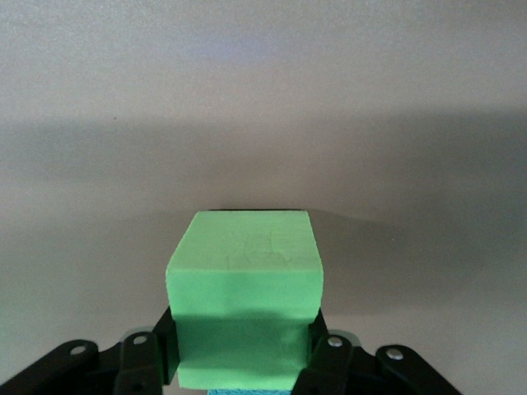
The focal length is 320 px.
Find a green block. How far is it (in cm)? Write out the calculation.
Pixel: (244, 271)
Opposite edges: (169, 300), (320, 300)
Span in pixels = 320 - 169 = 151 px
Physical span ≈ 5.7 cm
Depth = focal length × physical span / span in pixels = 320 × 5.7 / 151 = 12.1 cm
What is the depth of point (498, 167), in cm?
16.2
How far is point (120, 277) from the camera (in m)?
0.199
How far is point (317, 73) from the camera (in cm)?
14.8
